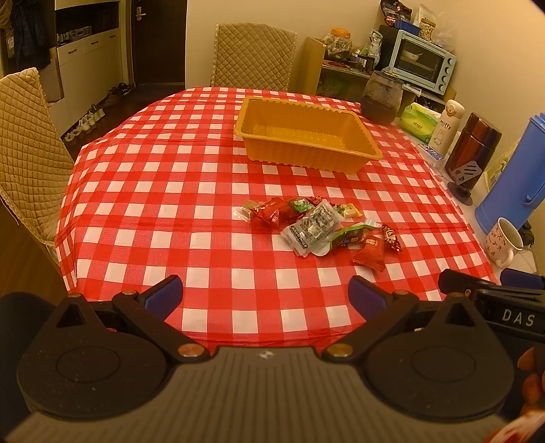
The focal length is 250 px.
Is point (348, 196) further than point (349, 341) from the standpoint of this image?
Yes

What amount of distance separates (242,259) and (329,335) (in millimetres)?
145

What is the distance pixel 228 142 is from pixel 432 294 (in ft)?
1.533

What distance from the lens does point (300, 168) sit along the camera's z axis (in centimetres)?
47.7

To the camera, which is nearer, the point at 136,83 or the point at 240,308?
the point at 240,308

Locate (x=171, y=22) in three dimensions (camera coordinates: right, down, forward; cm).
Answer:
(-112.6, -229.8, 222.4)

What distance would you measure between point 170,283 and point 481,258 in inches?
21.22

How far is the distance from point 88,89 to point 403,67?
2.744 m

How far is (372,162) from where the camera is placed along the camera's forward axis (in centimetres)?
53.4

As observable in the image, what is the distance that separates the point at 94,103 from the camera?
2074 millimetres

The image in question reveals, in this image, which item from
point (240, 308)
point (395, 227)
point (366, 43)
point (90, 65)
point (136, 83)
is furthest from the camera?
point (136, 83)

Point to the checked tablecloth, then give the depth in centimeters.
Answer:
(153, 190), 39.1 centimeters

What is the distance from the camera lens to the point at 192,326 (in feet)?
0.818

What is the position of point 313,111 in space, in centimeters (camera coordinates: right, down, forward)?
(11.5, -24.5, 56.3)

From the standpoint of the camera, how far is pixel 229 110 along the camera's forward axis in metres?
0.626

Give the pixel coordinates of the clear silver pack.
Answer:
[311,229]

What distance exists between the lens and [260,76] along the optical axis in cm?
123.9

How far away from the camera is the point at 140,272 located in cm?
28.6

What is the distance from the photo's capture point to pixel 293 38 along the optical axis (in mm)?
1112
